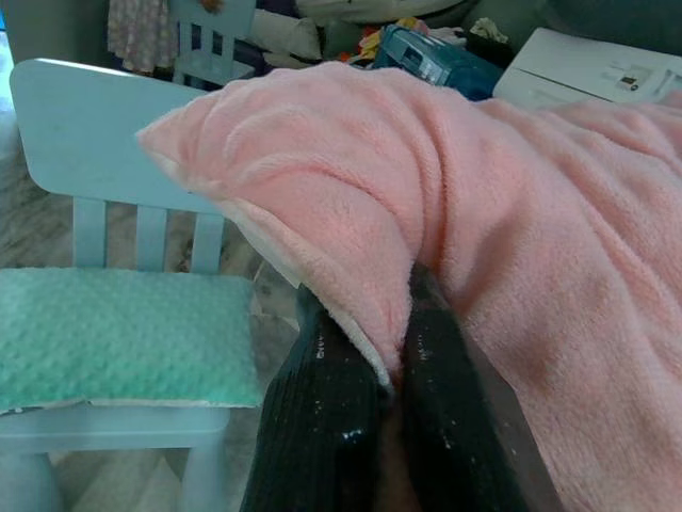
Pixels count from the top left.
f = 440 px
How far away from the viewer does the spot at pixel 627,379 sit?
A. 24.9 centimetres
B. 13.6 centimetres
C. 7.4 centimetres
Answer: C
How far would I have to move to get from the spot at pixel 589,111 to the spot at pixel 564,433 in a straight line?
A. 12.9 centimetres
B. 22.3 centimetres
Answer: A
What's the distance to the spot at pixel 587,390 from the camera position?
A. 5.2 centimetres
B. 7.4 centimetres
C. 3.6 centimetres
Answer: B
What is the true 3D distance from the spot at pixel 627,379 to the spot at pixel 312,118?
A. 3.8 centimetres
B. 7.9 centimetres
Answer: B
